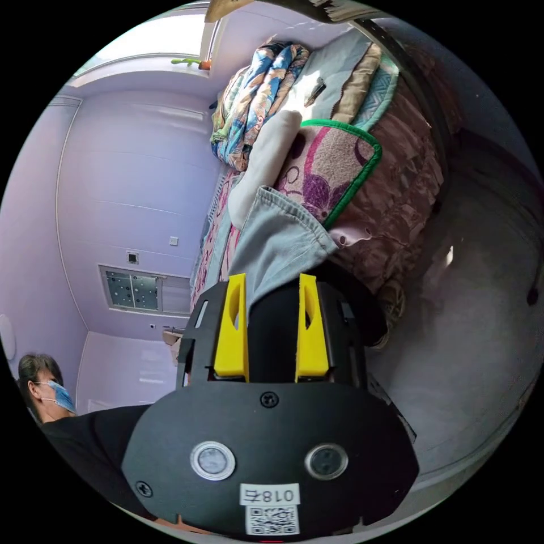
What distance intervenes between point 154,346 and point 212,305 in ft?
10.913

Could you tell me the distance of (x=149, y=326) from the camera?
2.151 meters

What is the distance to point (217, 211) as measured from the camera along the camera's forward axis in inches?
37.99

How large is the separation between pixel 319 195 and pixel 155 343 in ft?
11.129

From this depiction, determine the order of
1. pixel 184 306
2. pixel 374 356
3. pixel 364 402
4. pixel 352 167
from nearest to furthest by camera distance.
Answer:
1. pixel 364 402
2. pixel 352 167
3. pixel 374 356
4. pixel 184 306

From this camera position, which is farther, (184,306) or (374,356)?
(184,306)

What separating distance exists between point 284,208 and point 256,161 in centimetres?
16.8

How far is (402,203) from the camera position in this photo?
10.09 inches

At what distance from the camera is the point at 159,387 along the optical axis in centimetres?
181.4

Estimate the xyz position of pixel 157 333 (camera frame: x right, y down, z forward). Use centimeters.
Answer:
(-204.7, 95.7, 229.0)

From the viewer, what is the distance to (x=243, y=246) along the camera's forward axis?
330 millimetres

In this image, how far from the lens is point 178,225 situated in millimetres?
1496

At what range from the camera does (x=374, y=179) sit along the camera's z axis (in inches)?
8.29

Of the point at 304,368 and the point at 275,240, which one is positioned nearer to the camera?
the point at 304,368

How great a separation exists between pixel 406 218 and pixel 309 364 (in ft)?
1.334

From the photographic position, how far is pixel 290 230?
0.239 metres

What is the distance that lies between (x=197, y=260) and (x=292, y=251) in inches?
59.36

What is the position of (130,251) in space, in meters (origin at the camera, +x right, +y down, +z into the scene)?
(-1.677, -0.325, 1.419)

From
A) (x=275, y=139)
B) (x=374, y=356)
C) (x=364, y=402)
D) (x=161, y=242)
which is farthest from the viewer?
(x=161, y=242)

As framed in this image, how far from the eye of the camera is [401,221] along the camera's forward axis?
0.280 metres

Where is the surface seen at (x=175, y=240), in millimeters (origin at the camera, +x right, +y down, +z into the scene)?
(-1101, -432, 1575)

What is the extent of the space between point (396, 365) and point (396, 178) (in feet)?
1.900

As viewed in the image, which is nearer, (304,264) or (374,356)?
(304,264)
